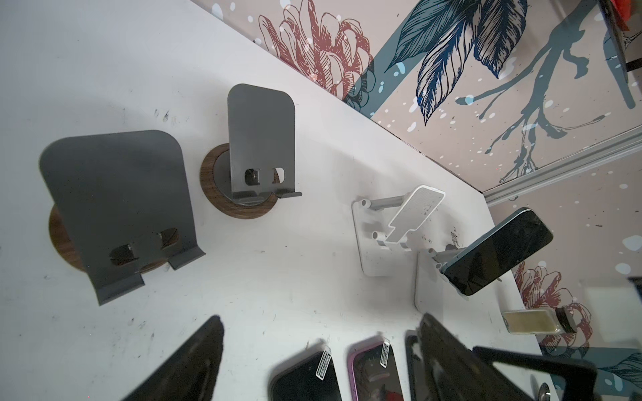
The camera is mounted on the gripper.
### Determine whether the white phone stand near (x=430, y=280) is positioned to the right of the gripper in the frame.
Yes

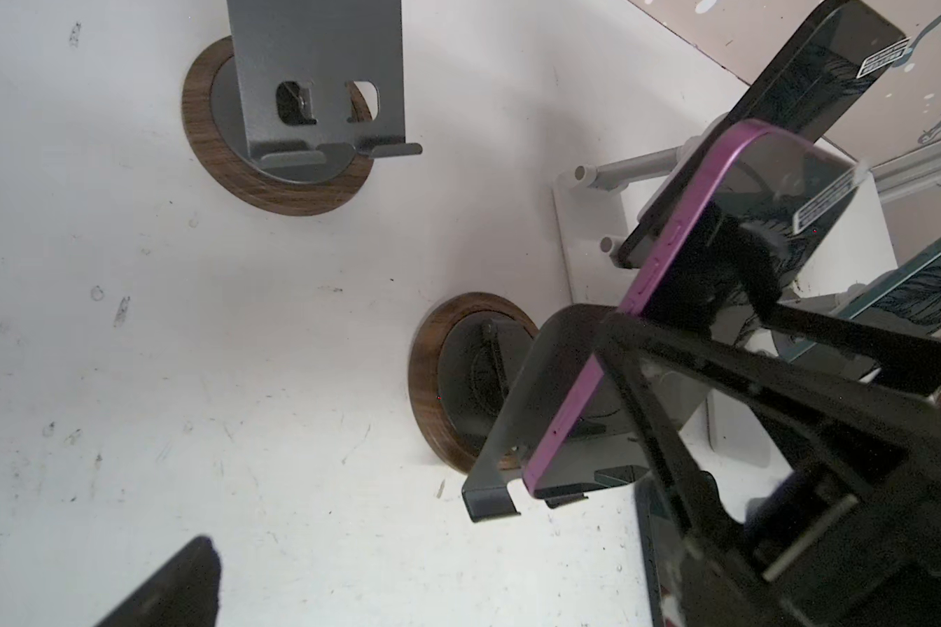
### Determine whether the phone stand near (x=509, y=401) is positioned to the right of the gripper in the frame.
Yes

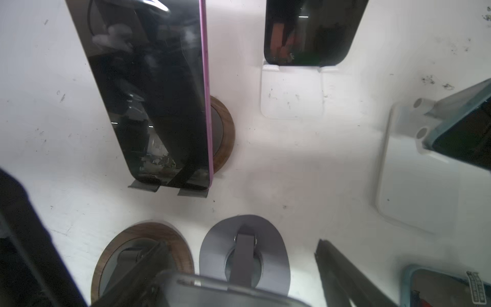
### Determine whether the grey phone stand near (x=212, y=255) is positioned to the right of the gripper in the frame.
No

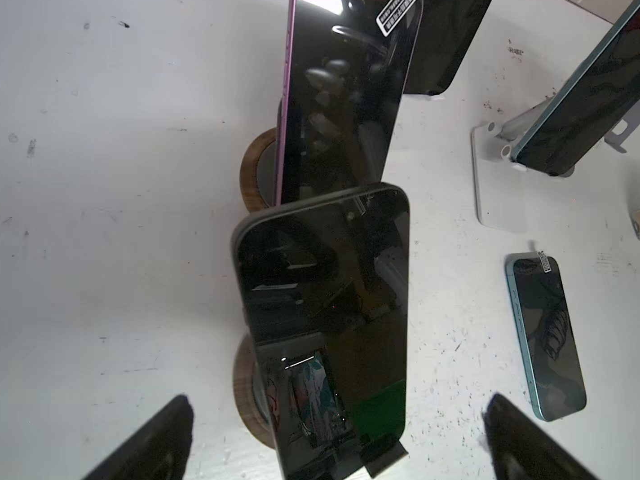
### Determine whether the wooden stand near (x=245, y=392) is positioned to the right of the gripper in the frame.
No

